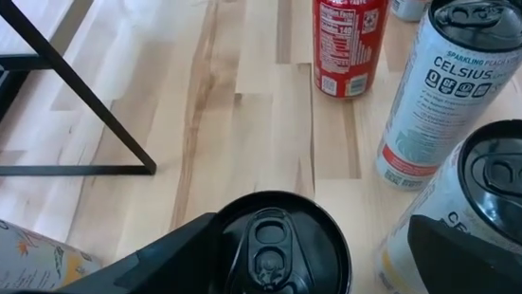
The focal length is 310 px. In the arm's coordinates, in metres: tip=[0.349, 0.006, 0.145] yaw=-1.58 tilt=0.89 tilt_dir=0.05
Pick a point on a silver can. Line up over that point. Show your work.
Silver can: at (472, 47)
Where the gripper would land: (315, 229)
Offset right in the image ≈ 0.080 m
Offset up in the image ≈ 0.088 m
Image right, in the arm's axes = (cos(yaw), sin(yaw)) = (cos(-1.58), sin(-1.58)) = (-0.009, -1.000)
Image up, in the arm's axes = (-sin(yaw), cos(yaw)) = (1.000, -0.009)
Move = offset right * image right + offset up * image up = 0.080 * (-0.009, -1.000) + 0.088 * (1.000, -0.009) = (0.087, -0.081) m
Goal = tip + move = (0.349, 0.006) + (0.087, -0.081) = (0.436, -0.075) m
Distance to move = sqrt(0.087^2 + (-0.081)^2) = 0.119 m
Lined up to begin with (within 0.02 m)? 0.119 >= 0.02, so no
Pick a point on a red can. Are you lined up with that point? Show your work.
Red can: at (348, 19)
Where the gripper would land: (315, 229)
Offset right in the image ≈ 0.036 m
Offset up in the image ≈ 0.193 m
Image right, in the arm's axes = (cos(yaw), sin(yaw)) = (cos(-1.58), sin(-1.58)) = (-0.009, -1.000)
Image up, in the arm's axes = (-sin(yaw), cos(yaw)) = (1.000, -0.009)
Move = offset right * image right + offset up * image up = 0.036 * (-0.009, -1.000) + 0.193 * (1.000, -0.009) = (0.193, -0.038) m
Goal = tip + move = (0.349, 0.006) + (0.193, -0.038) = (0.542, -0.032) m
Distance to move = sqrt(0.193^2 + (-0.038)^2) = 0.197 m
Lined up (within 0.02 m)? 0.197 >= 0.02, so no
